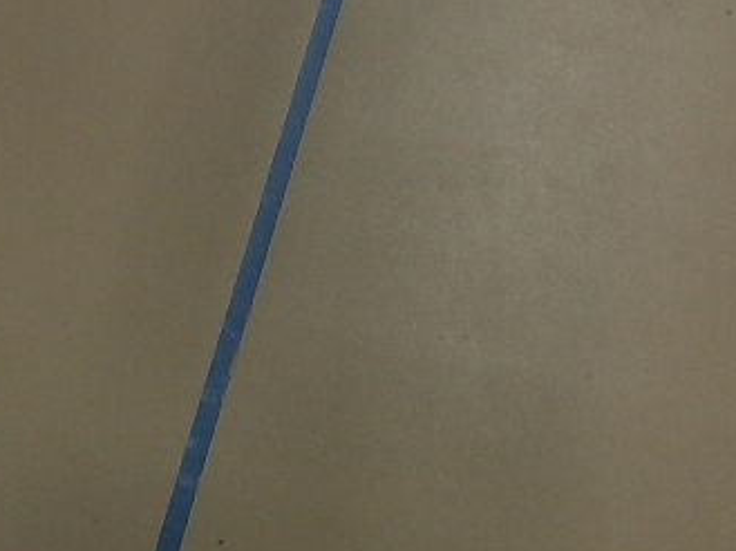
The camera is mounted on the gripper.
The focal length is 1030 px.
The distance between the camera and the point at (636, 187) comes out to 0.49 m.
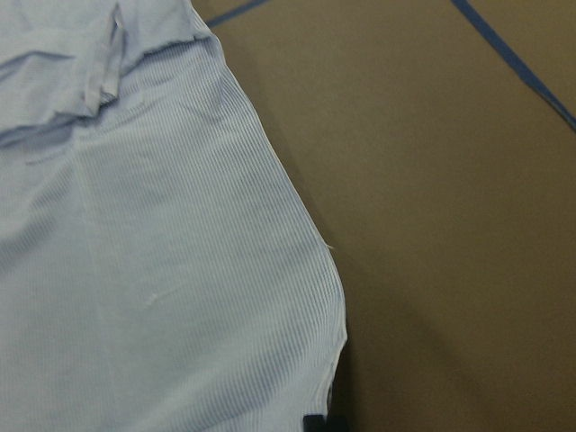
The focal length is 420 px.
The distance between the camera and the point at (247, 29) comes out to 0.37 m.
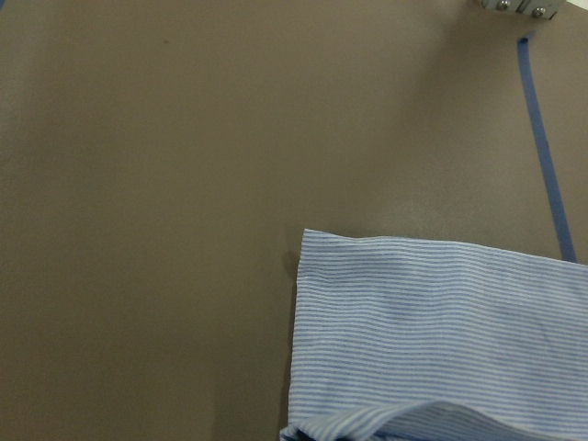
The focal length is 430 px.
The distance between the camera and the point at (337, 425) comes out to 0.19 m.
